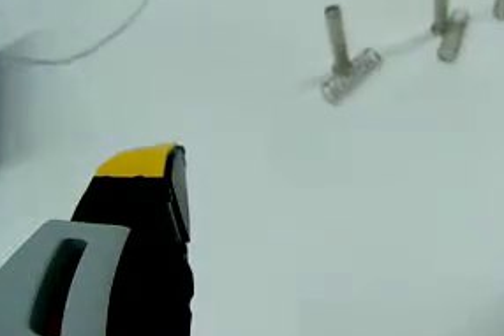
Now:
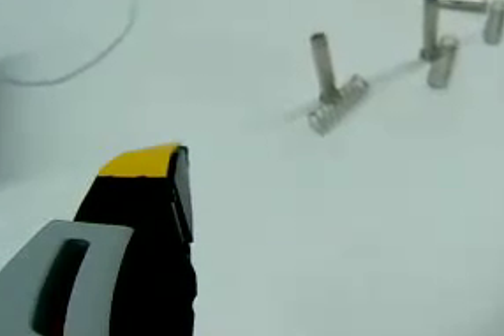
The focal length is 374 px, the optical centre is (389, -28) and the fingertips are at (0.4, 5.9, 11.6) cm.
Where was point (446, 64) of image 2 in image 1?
[456, 38]
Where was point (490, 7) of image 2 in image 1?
out of view
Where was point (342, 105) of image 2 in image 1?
[355, 76]
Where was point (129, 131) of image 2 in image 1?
[144, 105]
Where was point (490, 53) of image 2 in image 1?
[500, 29]
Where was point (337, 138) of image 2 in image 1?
[350, 108]
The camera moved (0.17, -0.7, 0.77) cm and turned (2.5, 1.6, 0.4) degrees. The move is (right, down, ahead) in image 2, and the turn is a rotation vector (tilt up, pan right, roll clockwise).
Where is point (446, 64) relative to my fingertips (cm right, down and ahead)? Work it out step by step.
Same point in image 1: (456, 38)
Lens distortion: too large to triangulate
Depth ≈ 29.1 cm
Right of the camera ≈ 4.6 cm
Down from the camera ≈ 7.4 cm
Offset = (right, down, depth) - fingertips = (4.6, 7.4, 29.1) - (0.4, 5.9, 11.6) = (4.2, 1.5, 17.5) cm
Between the fingers? no
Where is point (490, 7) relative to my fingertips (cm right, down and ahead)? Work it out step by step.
Same point in image 1: out of view, so can't triangulate
Depth ≈ 33.5 cm
Right of the camera ≈ 9.4 cm
Down from the camera ≈ 3.3 cm
Offset = (right, down, depth) - fingertips = (9.4, 3.3, 33.5) - (0.4, 5.9, 11.6) = (9.0, -2.6, 21.9) cm
Between the fingers? no
